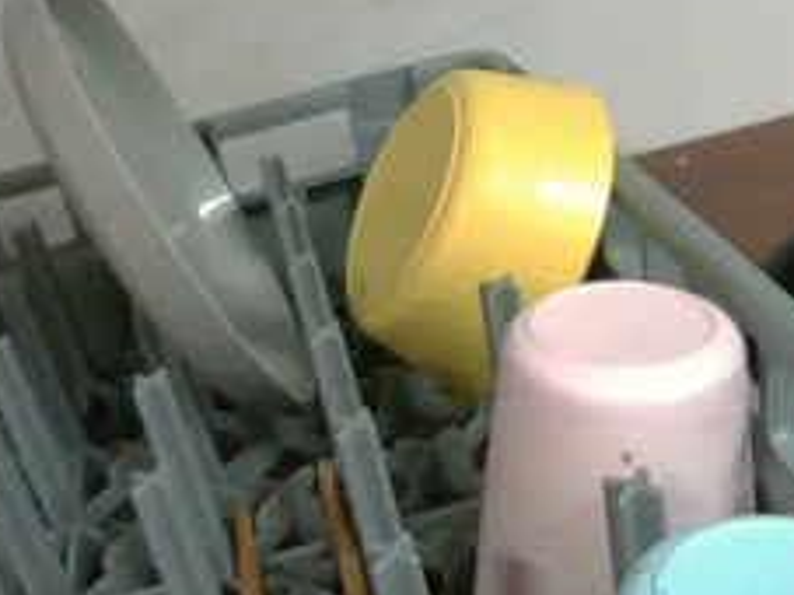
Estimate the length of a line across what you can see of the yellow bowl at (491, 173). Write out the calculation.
Actual size ≈ 10.3 cm
Edges: (410, 357), (548, 81)
Size in pixels = √((548 − 410)² + (357 − 81)²) = 309 px
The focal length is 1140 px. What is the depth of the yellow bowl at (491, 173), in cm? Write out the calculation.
Depth = focal length × actual size / size in pixels = 1140 × 10.3 / 309 = 38.0 cm
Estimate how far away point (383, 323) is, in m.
0.40
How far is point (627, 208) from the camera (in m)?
0.35
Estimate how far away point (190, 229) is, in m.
0.47
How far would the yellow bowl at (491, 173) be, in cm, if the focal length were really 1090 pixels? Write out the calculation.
Depth = focal length × actual size / size in pixels = 1090 × 10.3 / 309 = 36.3 cm
